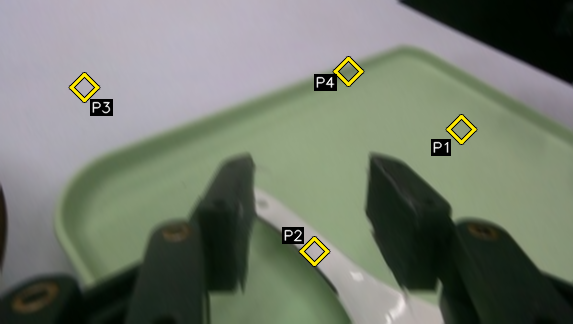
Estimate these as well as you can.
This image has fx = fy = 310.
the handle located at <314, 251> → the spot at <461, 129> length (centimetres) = 21.1
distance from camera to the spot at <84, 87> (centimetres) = 18.8
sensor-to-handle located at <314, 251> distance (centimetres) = 13.2
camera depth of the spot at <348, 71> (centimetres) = 27.8
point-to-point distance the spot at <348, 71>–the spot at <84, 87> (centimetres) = 20.6
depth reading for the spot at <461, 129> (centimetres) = 27.3
